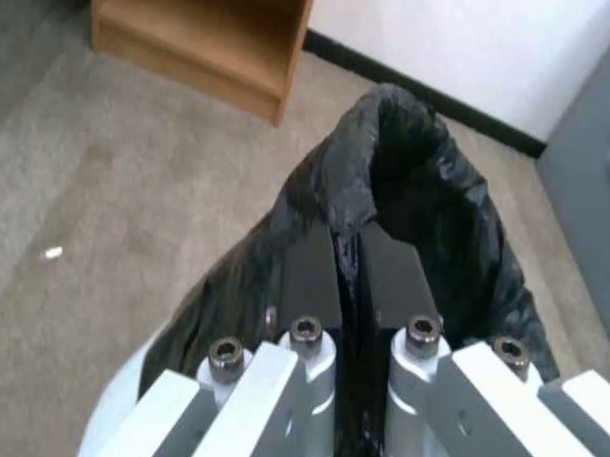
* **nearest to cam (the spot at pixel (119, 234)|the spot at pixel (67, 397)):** the spot at pixel (67, 397)
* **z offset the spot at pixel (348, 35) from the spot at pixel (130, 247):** 50.9 cm
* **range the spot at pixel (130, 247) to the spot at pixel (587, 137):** 115.2 cm
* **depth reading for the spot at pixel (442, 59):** 112.7 cm
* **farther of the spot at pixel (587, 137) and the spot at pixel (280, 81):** the spot at pixel (587, 137)
